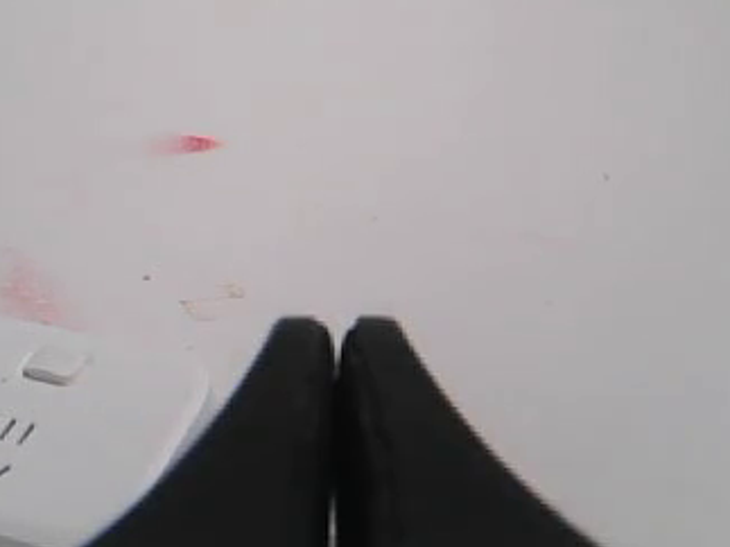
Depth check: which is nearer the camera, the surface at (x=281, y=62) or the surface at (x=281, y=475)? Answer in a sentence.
The surface at (x=281, y=475) is the nearer one.
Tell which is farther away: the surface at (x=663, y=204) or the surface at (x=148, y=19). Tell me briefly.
Looks like the surface at (x=148, y=19).
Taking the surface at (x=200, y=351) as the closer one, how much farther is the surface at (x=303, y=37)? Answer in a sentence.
My estimate is 159 millimetres.
